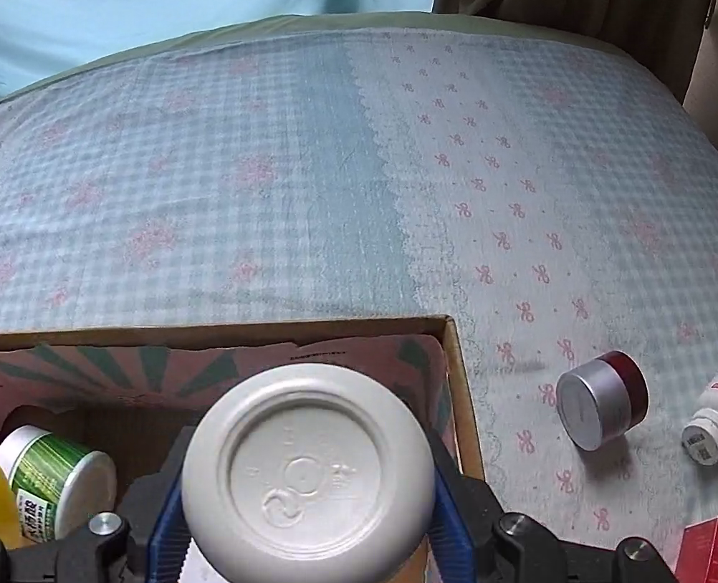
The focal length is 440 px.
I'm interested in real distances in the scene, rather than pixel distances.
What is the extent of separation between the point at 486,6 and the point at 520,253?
1.686 feet

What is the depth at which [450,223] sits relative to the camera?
1.104ft

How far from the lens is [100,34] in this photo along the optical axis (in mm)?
649

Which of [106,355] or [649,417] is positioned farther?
[649,417]

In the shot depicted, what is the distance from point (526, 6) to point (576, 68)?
18.6cm

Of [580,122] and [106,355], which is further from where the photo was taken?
[580,122]

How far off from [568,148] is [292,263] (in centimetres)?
30.4

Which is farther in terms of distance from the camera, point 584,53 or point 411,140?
point 584,53

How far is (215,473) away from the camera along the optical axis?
78 mm

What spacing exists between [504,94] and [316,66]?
0.214 meters

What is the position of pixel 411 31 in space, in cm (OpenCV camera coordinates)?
(7.8, -34.2, 50.3)

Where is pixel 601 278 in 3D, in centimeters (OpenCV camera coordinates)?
(19.6, -1.4, 31.6)

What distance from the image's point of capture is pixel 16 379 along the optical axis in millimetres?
203

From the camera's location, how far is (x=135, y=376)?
0.210 m

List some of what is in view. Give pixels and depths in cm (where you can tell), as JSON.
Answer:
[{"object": "green-and-white jar", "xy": [55, 469], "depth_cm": 17.2}, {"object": "silver-and-red jar", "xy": [600, 412], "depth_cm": 21.9}, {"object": "open cardboard box", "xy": [463, 402], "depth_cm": 17.1}, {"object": "red carton", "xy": [716, 569]}, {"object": "white round container", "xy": [306, 482], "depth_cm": 8.0}, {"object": "checked bedcover", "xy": [236, 195], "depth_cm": 35.1}]

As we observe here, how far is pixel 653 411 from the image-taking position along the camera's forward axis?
26.2cm

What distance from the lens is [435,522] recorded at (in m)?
0.084

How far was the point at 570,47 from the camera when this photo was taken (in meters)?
0.503
